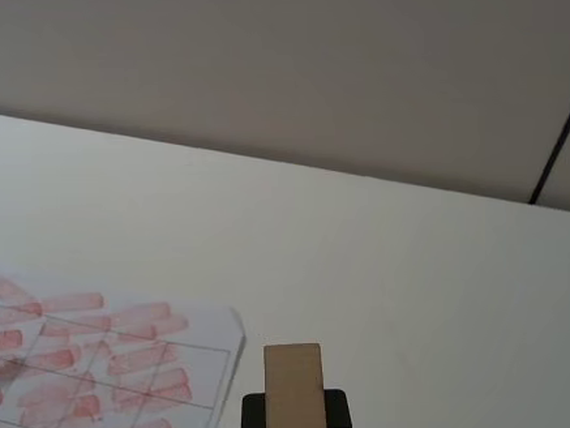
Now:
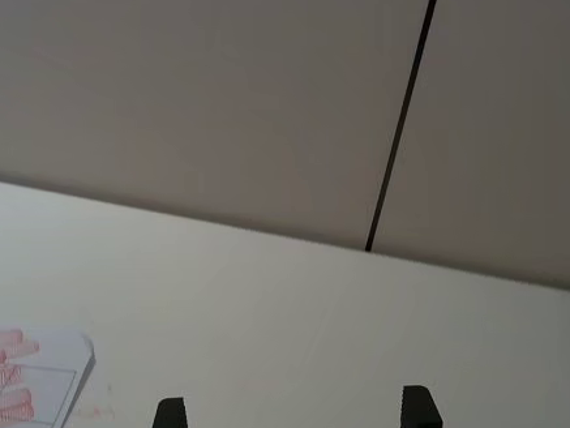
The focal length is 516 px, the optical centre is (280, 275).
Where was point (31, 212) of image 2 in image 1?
[162, 170]
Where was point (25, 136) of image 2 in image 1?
[149, 85]
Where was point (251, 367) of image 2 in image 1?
[415, 348]
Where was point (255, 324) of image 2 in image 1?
[415, 297]
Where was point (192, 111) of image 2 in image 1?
[339, 50]
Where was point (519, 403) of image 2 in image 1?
out of view
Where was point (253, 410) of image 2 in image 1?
[422, 397]
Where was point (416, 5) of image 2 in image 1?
out of view
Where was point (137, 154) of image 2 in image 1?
[271, 101]
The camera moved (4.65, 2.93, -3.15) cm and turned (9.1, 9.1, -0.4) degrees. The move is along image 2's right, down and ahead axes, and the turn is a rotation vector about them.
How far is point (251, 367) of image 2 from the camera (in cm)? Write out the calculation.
In image 1: (415, 348)
Lens distortion: small
With the camera's turn undone = (415, 348) rotated by (-9.1, -9.1, 0.4) degrees = (332, 432)
Disparity in x = 332 − 251 = 81 px
Pixels from centre = 332 − 280 = 52 px
Depth = (focal length × move right − pixels from centre × move ahead) / disparity = (516 × 4.65 − 52 × (-3.15)) / 81 = (2399.4 − (-163.8)) / 81 = 2563.2 / 81 = 31.6 cm
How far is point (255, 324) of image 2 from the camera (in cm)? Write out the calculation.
In image 1: (415, 297)
Lens distortion: small
With the camera's turn undone = (415, 297) rotated by (-9.1, -9.1, 0.4) degrees = (331, 379)
Disparity in x = 331 − 255 = 76 px
Pixels from centre = 331 − 280 = 51 px
Depth = (focal length × move right − pixels from centre × move ahead) / disparity = (516 × 4.65 − 51 × (-3.15)) / 76 = (2399.4 − (-160.65)) / 76 = 2560.05 / 76 = 33.7 cm
